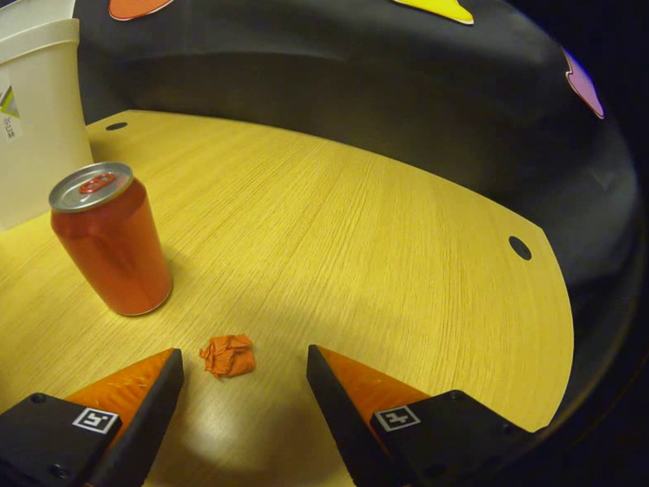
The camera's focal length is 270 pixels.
Range to pixel (465, 312), in centimeters? No need to be exact. Number only.
24
How far is pixel (465, 312) away from pixel (326, 257), in centimeters? No need to be exact. Number only.
16
What's the range from the camera to pixel (435, 217), in centimeters? No need to be exact. Number only.
36
How much distance separates the camera from pixel (205, 384), in centimeters? No need to be exact. Number only.
14
